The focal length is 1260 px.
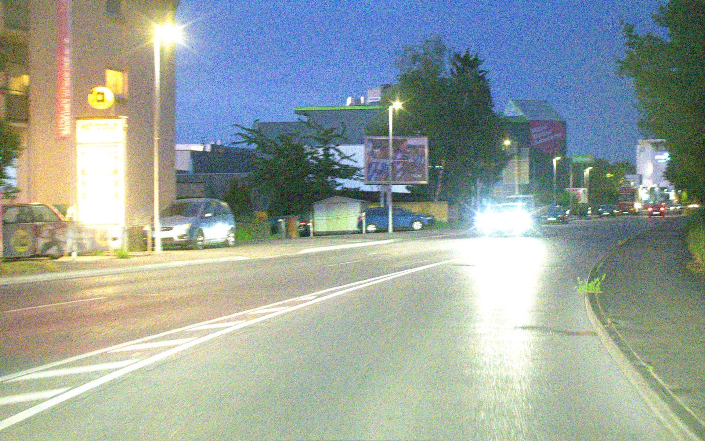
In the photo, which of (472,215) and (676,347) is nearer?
(676,347)

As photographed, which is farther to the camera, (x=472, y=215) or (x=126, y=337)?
(x=472, y=215)

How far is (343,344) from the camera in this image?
12.8 metres

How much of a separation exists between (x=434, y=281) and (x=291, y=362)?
36.5 feet

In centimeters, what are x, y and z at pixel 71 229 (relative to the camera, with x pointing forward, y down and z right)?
(2982, 32, -660)

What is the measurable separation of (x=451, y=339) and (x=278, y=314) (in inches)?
128

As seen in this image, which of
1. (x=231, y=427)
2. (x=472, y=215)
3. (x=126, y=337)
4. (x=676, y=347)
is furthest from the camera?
(x=472, y=215)

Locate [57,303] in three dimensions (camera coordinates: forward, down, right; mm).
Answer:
(18084, 1247, -4214)

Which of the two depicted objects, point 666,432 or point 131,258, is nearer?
point 666,432

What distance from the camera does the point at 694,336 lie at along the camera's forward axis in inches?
501

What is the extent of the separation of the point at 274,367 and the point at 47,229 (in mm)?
21083

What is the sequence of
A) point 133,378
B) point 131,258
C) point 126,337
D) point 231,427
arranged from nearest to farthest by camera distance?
point 231,427, point 133,378, point 126,337, point 131,258

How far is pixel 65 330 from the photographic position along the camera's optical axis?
14082mm

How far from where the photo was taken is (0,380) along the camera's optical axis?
402 inches

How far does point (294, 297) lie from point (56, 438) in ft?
36.2

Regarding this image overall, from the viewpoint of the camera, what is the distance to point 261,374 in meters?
10.7

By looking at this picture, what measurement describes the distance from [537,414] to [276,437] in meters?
2.01

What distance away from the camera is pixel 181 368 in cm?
1090

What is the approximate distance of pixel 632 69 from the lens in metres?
37.5

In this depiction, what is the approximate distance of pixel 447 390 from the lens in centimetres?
983

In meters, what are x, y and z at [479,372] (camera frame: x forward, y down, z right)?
(10.94, 1.34, 1.12)

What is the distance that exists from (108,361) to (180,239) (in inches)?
1070

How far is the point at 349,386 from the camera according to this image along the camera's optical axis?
32.6 ft
